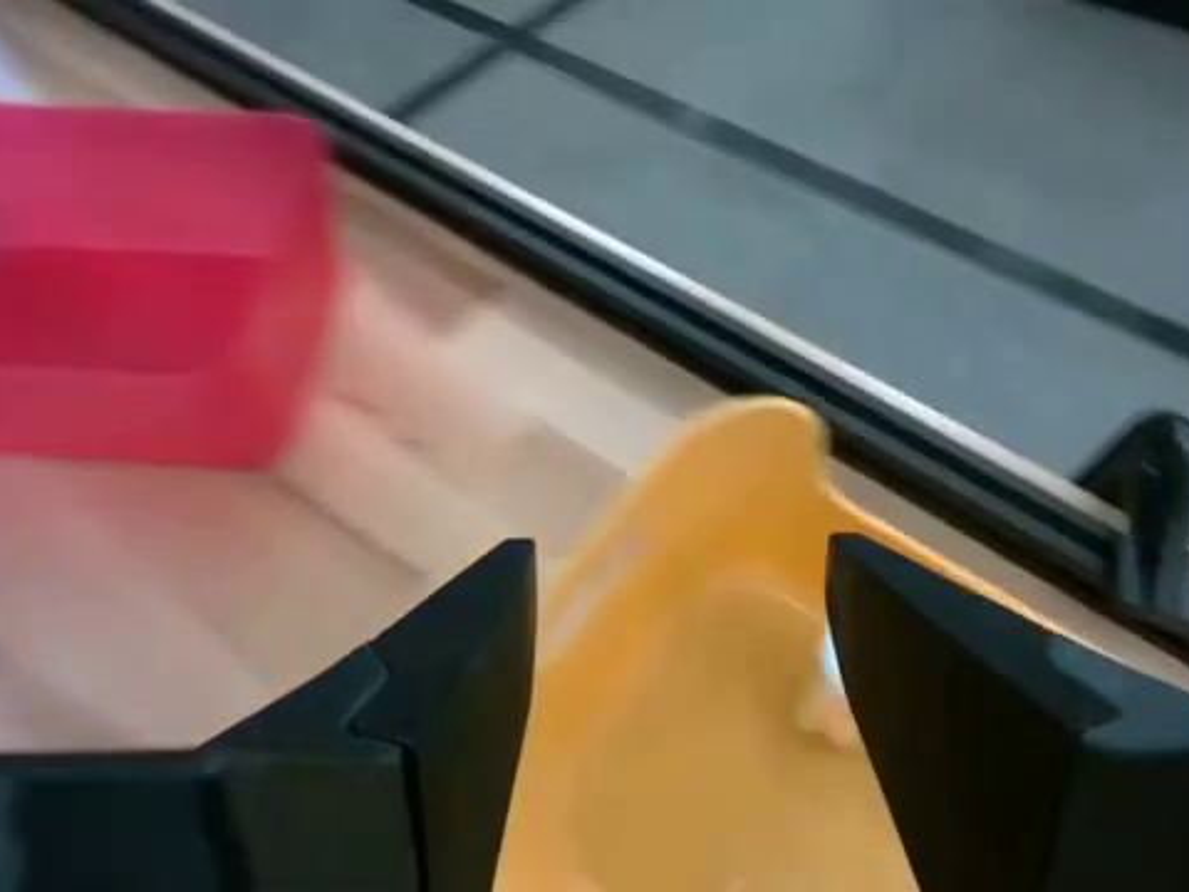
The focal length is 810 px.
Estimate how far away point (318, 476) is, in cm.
29.8
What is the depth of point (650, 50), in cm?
185.1
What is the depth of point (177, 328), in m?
0.34
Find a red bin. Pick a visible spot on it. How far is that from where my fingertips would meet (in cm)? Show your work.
Where the fingertips would meet: pixel (701, 581), depth ≈ 10.9 cm
Red bin: pixel (85, 249), depth ≈ 35.7 cm
Forward = object depth - fingertip depth = 35.7 - 10.9 = 24.8 cm
Right of the fingertips ≈ -25.0 cm
Down from the fingertips ≈ -10.5 cm
Total distance = √(forward² + right² + down²) = √(24.8² + (-25.0)² + (-10.5)²) = 36.7 cm
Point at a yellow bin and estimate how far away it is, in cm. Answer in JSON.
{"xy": [684, 796], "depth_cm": 23.7}
